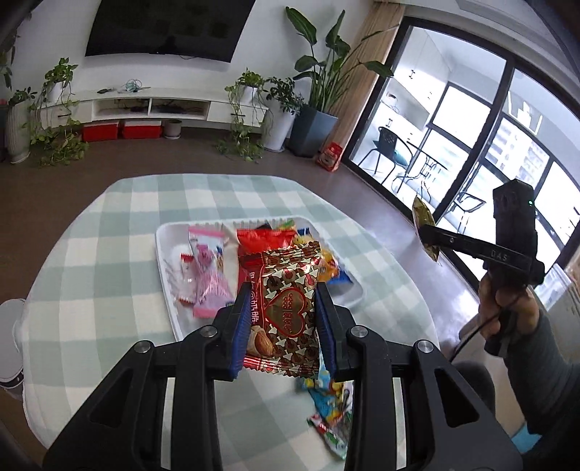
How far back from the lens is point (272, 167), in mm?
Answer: Roughly 1903 millimeters.
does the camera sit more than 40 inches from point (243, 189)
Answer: no
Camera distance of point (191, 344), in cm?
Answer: 6.8 centimeters or so.
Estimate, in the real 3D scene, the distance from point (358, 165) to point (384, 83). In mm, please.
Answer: Approximately 1217 millimeters.
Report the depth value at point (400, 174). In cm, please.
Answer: Roughly 270.3 centimeters from the viewpoint.
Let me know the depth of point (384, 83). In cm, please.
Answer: Close to 210.4 centimeters.
